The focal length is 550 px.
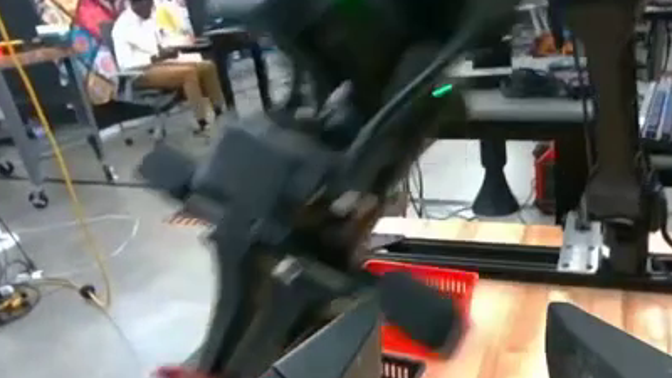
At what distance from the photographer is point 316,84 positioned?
0.872ft

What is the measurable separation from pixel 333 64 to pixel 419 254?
1.874 ft

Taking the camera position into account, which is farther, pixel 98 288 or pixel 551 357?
pixel 98 288

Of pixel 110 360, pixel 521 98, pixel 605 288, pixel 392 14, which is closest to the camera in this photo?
pixel 392 14

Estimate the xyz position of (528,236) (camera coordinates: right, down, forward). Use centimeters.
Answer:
(29.3, 7.1, 79.3)

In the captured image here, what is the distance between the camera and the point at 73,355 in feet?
7.452

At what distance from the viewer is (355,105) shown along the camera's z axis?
10.77 inches

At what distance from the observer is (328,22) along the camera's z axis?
241mm

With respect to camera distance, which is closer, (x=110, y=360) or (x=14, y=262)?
(x=110, y=360)

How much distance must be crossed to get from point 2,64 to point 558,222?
3.684 metres

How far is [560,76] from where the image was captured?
1046mm

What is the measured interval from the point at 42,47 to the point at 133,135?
1.442 m

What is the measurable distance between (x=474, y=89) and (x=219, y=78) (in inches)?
140.26

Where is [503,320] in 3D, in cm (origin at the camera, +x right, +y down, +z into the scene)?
(20.1, 15.7, 62.5)

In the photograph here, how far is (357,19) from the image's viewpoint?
246 mm

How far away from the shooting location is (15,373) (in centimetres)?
221.3

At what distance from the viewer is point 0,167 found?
15.266 ft

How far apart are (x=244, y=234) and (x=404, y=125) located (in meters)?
0.094

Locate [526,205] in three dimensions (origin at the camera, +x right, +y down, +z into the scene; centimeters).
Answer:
(102.1, 8.7, 280.3)

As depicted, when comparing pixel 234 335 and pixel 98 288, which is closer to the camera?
pixel 234 335

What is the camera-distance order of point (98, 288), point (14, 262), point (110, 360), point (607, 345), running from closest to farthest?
1. point (607, 345)
2. point (110, 360)
3. point (98, 288)
4. point (14, 262)

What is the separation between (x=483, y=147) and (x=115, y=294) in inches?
76.85

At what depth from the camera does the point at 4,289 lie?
2.823m
